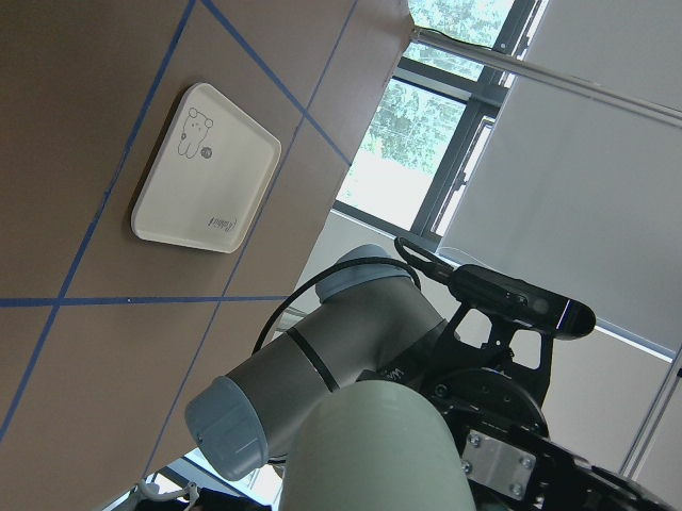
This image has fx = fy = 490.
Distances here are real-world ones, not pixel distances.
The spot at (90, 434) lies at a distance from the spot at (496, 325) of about 27 inches.
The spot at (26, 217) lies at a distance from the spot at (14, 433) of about 12 inches.
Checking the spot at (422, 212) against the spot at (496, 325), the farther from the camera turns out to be the spot at (422, 212).
